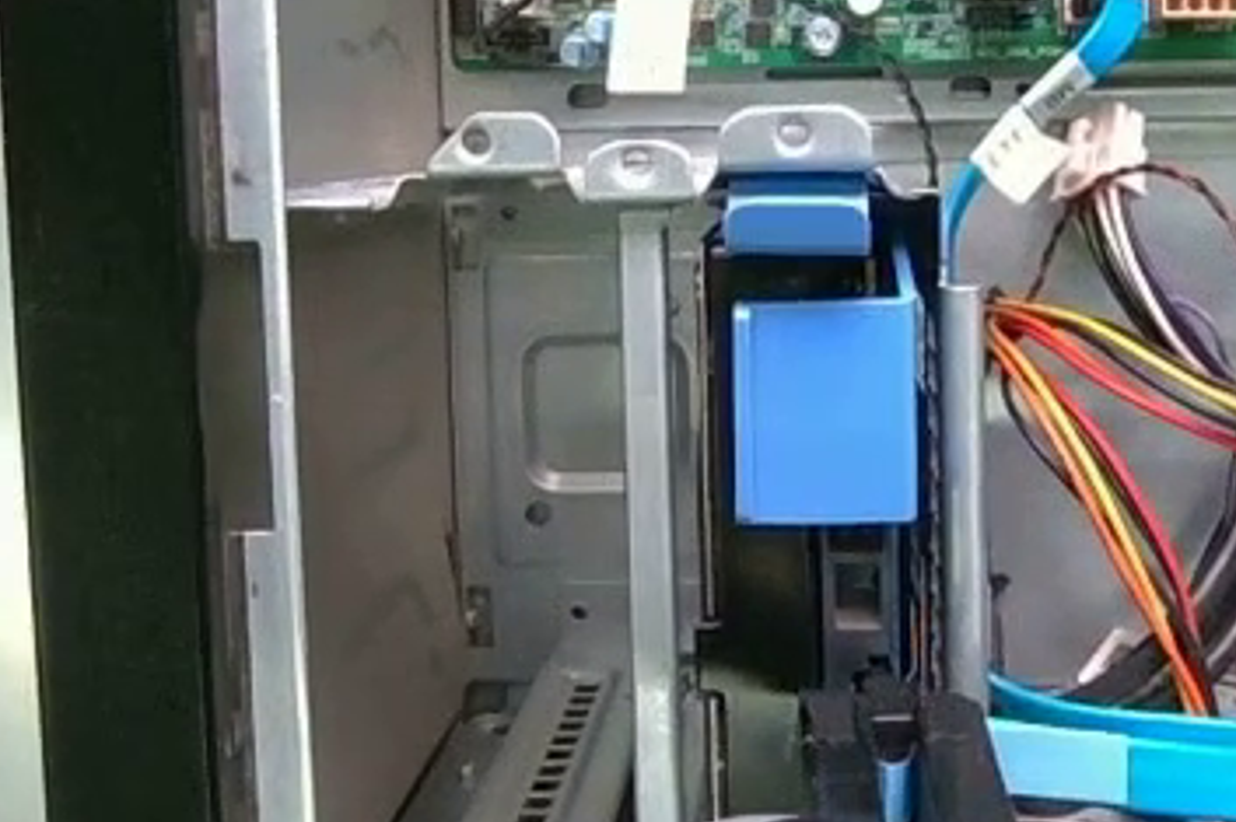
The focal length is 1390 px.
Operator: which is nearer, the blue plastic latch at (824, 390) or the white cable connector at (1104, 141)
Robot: the blue plastic latch
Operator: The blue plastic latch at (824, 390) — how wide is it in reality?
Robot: approximately 2cm
